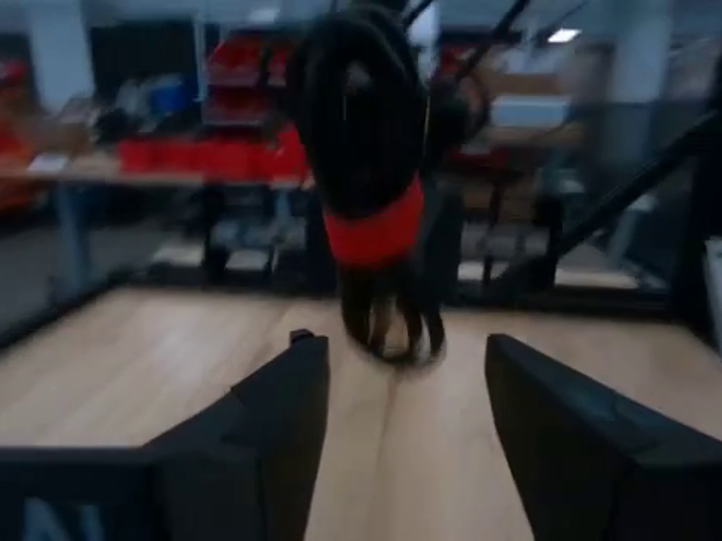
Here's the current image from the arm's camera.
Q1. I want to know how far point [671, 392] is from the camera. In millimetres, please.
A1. 445 millimetres.

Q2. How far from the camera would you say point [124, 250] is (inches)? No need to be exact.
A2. 146 inches.

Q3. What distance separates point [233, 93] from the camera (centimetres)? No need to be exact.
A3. 396 centimetres.

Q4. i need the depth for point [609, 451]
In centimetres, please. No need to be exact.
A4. 6 centimetres.

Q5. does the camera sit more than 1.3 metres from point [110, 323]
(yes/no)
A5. No.

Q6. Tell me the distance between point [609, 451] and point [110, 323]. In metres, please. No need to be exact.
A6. 0.61 metres.

